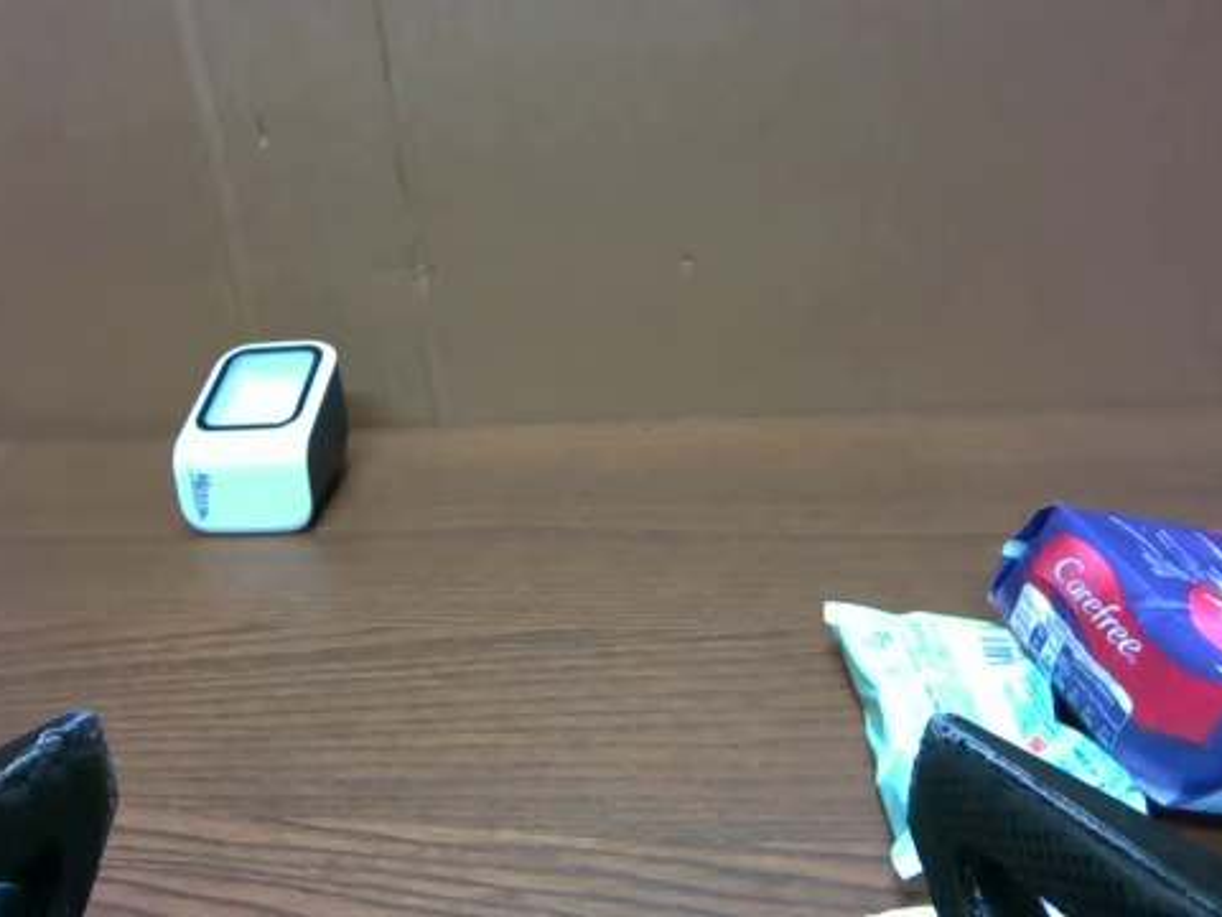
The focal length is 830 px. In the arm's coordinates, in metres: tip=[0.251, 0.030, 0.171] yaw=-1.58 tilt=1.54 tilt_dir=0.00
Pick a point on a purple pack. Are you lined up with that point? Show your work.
Purple pack: at (1167, 615)
Going straight down, the gripper lands: below the image
Offset right in the image ~ 0.202 m
Offset up in the image ~ 0.145 m
Image right, in the arm's axes = (cos(yaw), sin(yaw)) = (cos(-1.58), sin(-1.58)) = (-0.009, -1.000)
Image up, in the arm's axes = (-sin(yaw), cos(yaw)) = (1.000, -0.009)
Move = offset right * image right + offset up * image up = 0.202 * (-0.009, -1.000) + 0.145 * (1.000, -0.009) = (0.143, -0.203) m
Goal = tip + move = (0.251, 0.030) + (0.143, -0.203) = (0.394, -0.173) m
Distance to move = sqrt(0.143**2 + (-0.203)**2) = 0.248 m
Lined up (within 0.02 m)? 0.248 >= 0.02, so no
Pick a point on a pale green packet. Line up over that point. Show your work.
Pale green packet: at (935, 663)
Going straight down, the gripper lands: below the image
Offset right in the image ~ 0.152 m
Offset up in the image ~ 0.185 m
Image right, in the arm's axes = (cos(yaw), sin(yaw)) = (cos(-1.58), sin(-1.58)) = (-0.009, -1.000)
Image up, in the arm's axes = (-sin(yaw), cos(yaw)) = (1.000, -0.009)
Move = offset right * image right + offset up * image up = 0.152 * (-0.009, -1.000) + 0.185 * (1.000, -0.009) = (0.184, -0.154) m
Goal = tip + move = (0.251, 0.030) + (0.184, -0.154) = (0.435, -0.124) m
Distance to move = sqrt(0.184**2 + (-0.154)**2) = 0.240 m
Lined up to begin with (within 0.02 m)? 0.240 >= 0.02, so no
